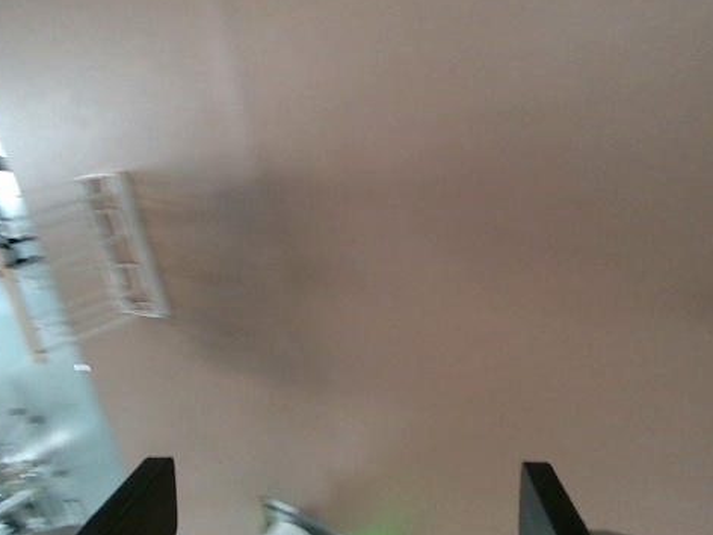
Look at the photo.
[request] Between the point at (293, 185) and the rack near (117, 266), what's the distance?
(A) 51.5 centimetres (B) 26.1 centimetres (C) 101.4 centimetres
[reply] A
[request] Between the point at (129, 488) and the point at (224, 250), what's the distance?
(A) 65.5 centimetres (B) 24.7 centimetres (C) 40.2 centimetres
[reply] A
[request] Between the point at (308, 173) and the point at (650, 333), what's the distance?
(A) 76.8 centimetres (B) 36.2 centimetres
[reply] B
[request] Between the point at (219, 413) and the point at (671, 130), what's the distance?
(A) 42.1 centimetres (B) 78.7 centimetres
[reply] B
